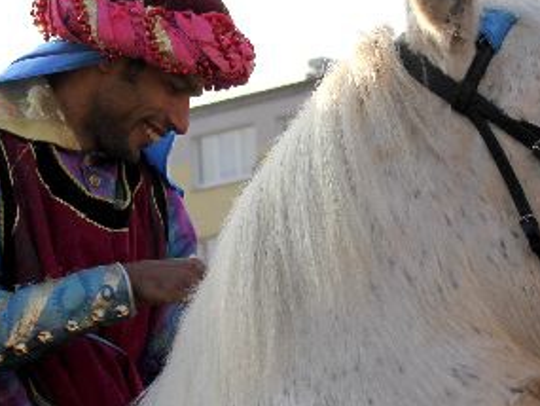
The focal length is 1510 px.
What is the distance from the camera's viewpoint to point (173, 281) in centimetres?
372

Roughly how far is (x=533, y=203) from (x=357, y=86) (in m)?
0.51

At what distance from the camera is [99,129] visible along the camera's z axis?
13.4 feet

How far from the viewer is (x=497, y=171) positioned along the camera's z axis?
132 inches

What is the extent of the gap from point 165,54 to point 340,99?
0.64 meters

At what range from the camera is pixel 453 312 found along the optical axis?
10.9ft

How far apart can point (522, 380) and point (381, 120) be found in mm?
670

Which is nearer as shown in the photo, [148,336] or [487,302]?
[487,302]

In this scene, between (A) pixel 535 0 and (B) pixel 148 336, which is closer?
(A) pixel 535 0

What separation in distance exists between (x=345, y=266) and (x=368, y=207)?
144 mm

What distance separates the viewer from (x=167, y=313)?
14.1 ft

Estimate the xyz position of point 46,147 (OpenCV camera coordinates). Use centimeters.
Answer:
(-59, -15, 401)

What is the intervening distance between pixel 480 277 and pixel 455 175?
0.24 metres

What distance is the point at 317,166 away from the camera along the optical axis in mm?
3441

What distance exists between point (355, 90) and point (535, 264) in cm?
60

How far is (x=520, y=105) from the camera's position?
11.2ft

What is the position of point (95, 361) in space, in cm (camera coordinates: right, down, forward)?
(-45, 41, 394)

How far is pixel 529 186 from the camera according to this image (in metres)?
3.33

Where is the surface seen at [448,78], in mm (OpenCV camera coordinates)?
(409, -285, 3443)

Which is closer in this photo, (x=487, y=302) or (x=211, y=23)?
(x=487, y=302)

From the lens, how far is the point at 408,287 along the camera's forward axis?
11.0ft
